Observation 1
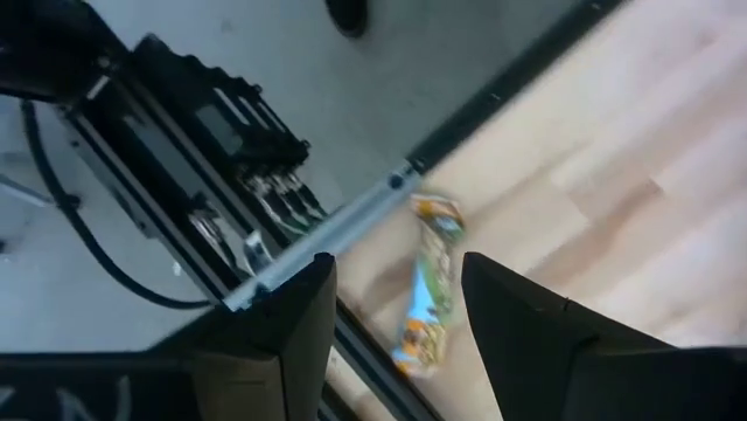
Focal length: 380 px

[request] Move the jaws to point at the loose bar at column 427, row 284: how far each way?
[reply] 0.027 metres to the right, 0.082 metres down.
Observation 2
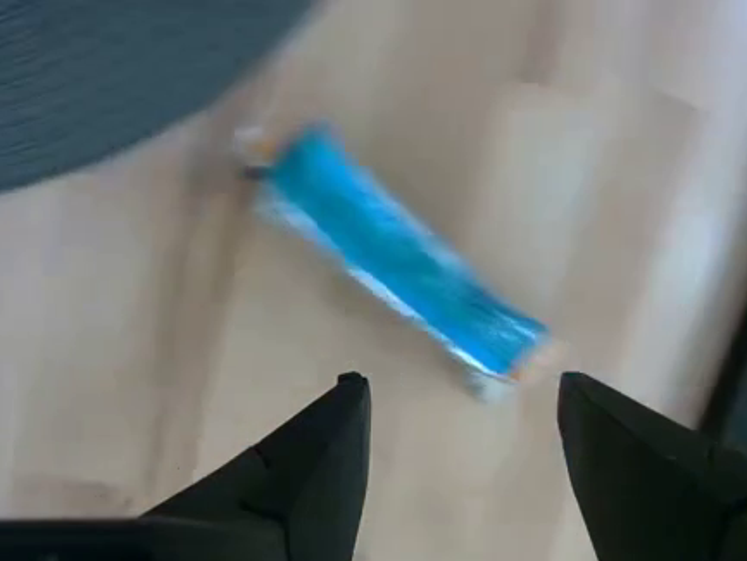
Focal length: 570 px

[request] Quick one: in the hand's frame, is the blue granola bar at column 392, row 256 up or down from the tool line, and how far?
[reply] 0.009 metres up.
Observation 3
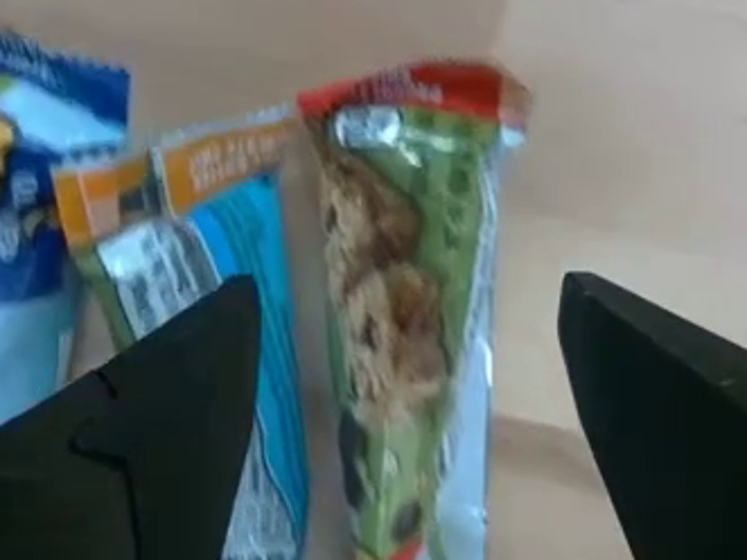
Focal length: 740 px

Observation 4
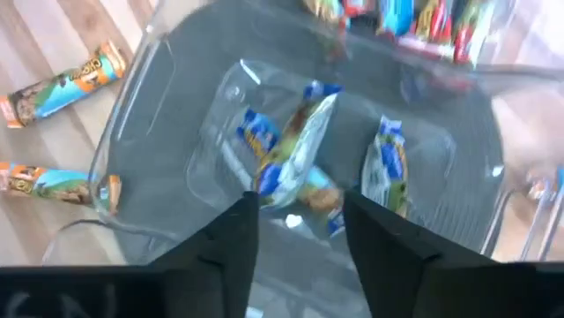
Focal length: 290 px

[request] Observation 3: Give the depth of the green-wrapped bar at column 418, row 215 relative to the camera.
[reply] 0.127 metres.
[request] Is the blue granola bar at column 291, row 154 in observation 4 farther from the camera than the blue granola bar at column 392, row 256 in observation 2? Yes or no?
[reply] Yes.
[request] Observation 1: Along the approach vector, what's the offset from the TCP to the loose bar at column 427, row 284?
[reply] 0.127 metres.
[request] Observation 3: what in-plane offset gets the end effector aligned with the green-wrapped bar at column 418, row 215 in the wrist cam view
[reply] 0.000 metres to the left, 0.007 metres up.
